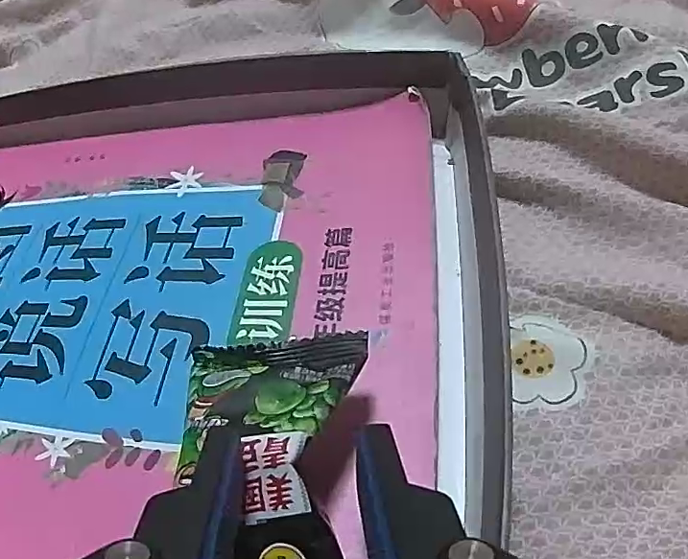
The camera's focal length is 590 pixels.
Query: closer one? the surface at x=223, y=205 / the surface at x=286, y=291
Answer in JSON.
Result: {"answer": "surface at x=286, y=291"}
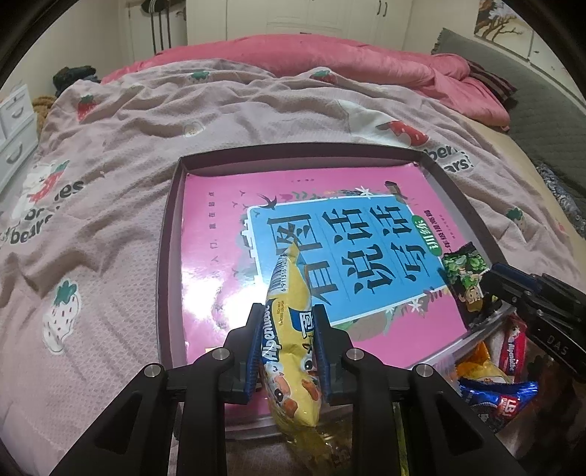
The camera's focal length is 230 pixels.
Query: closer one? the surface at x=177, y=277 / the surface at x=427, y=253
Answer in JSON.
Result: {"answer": "surface at x=177, y=277"}
